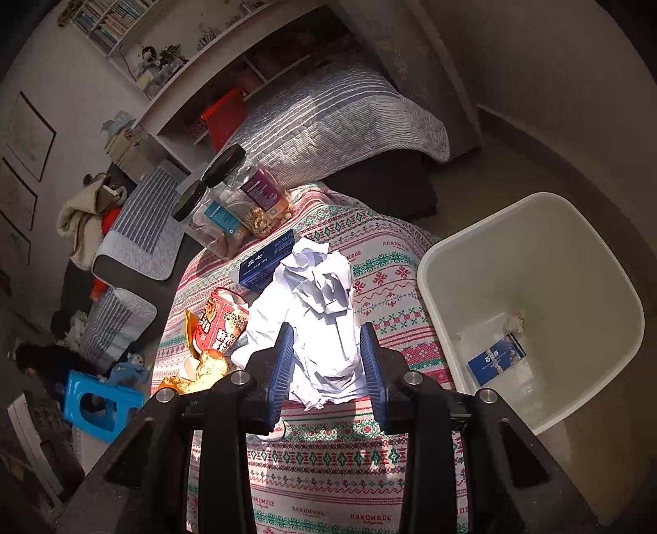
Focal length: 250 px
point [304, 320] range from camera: 13.2 cm
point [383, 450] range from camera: 18.7 cm
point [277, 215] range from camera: 45.1 cm
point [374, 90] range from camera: 37.4 cm
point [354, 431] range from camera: 21.2 cm
